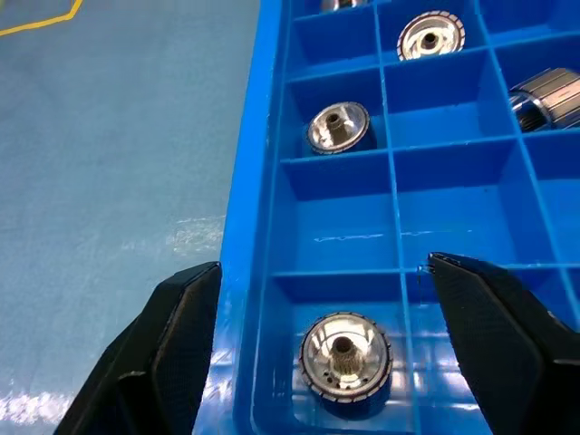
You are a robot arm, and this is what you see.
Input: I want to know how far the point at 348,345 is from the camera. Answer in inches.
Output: 5.5
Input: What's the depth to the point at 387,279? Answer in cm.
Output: 15.2
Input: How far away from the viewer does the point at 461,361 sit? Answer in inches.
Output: 3.4
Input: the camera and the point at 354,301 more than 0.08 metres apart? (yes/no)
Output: Yes.
